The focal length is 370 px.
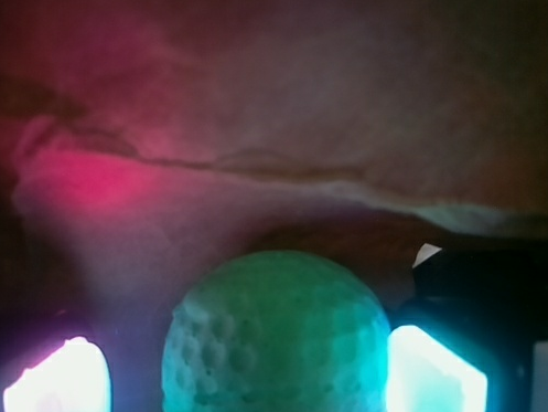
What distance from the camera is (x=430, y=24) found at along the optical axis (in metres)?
0.092

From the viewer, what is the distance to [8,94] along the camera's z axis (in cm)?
8.2

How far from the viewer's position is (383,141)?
94 millimetres

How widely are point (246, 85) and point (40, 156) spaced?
0.055 meters

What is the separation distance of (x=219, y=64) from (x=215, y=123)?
0.014 metres

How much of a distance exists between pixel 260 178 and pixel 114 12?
0.054m

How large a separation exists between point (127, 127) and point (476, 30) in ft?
0.299

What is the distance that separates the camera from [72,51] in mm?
83

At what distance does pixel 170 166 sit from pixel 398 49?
0.064 metres

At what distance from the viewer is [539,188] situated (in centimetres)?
9.8

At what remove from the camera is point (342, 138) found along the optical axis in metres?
0.092

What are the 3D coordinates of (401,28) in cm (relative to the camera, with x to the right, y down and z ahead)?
(3.2, -4.3, 9.1)

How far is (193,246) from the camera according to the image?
0.093 metres

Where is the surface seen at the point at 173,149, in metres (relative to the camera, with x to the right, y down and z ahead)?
(-0.025, -0.014, 0.089)

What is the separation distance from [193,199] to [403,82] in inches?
2.36

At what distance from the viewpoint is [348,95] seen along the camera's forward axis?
0.092m

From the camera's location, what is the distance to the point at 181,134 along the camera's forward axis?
89mm

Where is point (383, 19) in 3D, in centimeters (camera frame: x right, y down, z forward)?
(2.7, -4.5, 9.0)
